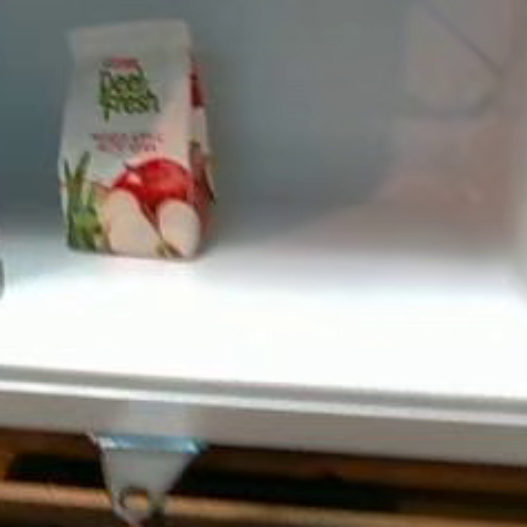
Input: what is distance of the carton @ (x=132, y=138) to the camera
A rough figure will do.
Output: 45 centimetres
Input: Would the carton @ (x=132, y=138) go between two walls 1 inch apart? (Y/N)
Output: N
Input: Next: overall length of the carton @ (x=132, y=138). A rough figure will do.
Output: 12 centimetres
